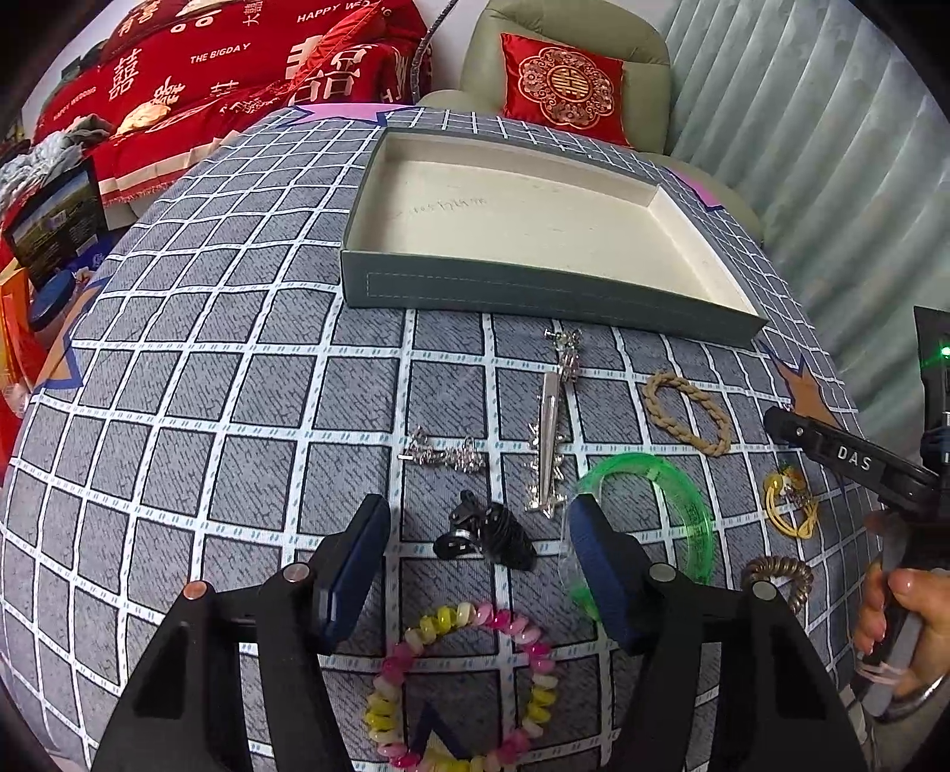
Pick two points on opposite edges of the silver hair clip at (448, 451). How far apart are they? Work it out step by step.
Actual size ≈ 3.0 cm
Edges: (409, 443), (483, 458)
Apparent size = √((483 − 409)² + (458 − 443)²) = 76 px
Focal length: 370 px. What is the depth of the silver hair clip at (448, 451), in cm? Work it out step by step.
Depth = focal length × actual size ÷ apparent size = 370 × 3.0 ÷ 76 = 14.6 cm
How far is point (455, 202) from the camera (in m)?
0.24
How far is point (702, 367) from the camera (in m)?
0.21
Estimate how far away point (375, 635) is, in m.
0.10
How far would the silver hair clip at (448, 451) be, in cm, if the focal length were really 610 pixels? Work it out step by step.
Depth = focal length × actual size ÷ apparent size = 610 × 3.0 ÷ 76 = 24.1 cm
